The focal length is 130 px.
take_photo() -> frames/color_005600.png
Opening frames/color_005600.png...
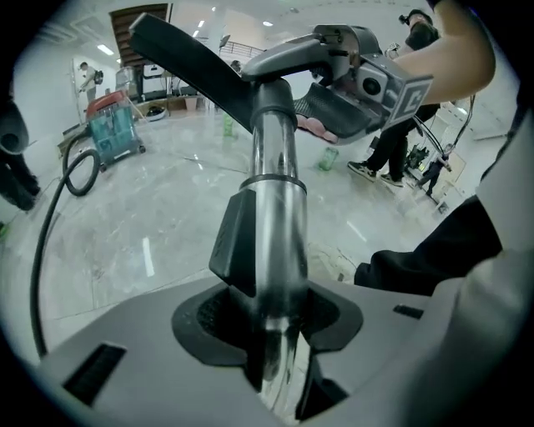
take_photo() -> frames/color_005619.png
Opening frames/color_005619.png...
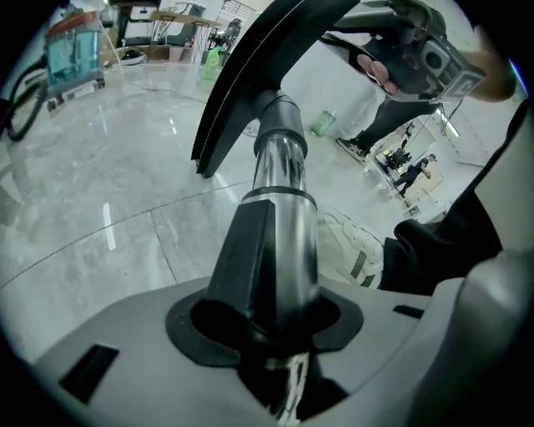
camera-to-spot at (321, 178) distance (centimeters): 38
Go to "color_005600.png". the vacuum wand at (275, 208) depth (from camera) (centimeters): 8
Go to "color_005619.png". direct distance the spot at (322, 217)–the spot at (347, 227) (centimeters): 5
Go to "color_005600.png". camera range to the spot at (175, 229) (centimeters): 33
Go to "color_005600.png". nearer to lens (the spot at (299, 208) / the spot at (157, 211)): spot at (299, 208)
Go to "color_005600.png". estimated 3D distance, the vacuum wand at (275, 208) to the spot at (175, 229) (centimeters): 38
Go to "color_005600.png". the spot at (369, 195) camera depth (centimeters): 76
